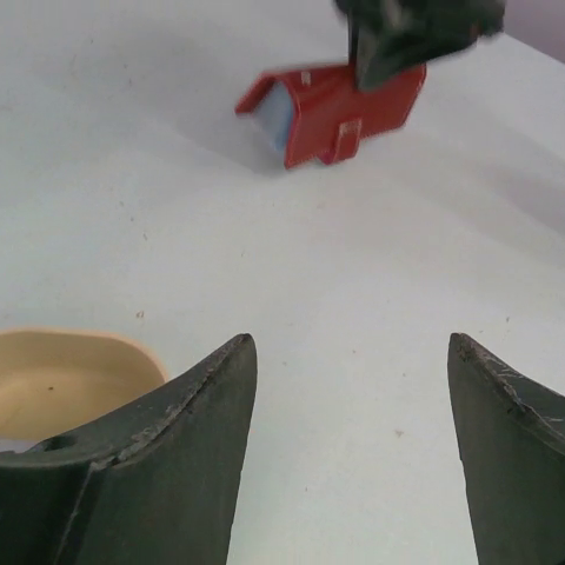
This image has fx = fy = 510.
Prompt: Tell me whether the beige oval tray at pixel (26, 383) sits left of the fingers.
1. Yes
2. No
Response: 1

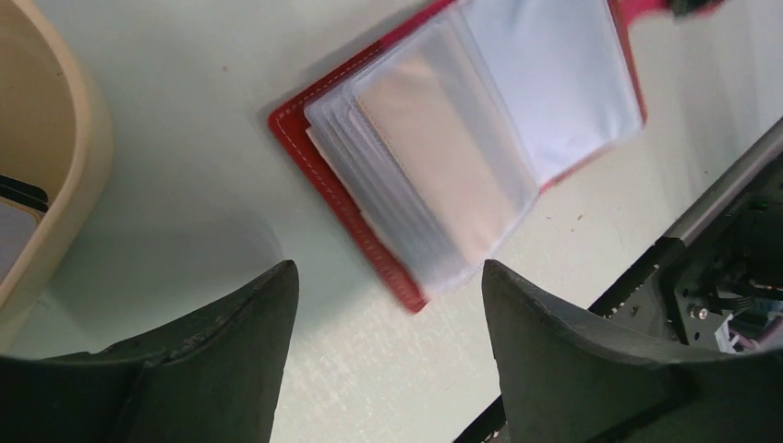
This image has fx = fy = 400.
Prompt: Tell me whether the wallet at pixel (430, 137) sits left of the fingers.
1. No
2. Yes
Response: 1

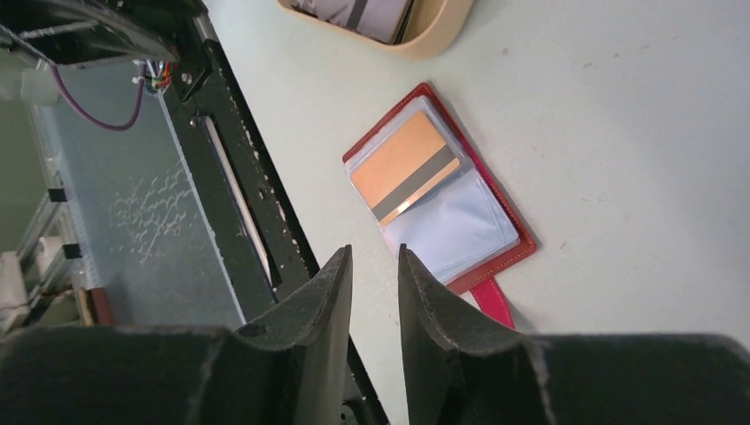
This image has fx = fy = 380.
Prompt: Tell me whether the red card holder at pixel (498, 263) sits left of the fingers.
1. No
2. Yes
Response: 1

